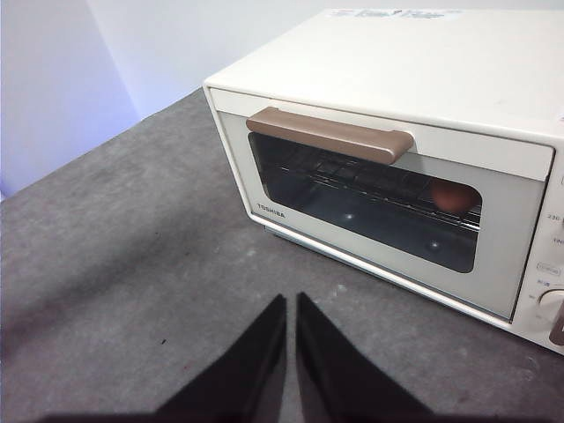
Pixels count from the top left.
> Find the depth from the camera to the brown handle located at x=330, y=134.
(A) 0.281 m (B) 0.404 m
(A) 0.281 m
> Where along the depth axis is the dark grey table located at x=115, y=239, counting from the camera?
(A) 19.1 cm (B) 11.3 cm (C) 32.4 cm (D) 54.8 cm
(D) 54.8 cm
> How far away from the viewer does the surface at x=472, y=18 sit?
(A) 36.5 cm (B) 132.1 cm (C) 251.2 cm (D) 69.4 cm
(A) 36.5 cm
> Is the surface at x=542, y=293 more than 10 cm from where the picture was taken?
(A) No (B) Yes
(B) Yes
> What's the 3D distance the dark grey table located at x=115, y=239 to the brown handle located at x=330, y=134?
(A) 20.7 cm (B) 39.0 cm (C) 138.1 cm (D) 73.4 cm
(B) 39.0 cm
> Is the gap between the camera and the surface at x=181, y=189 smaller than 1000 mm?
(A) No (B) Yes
(B) Yes
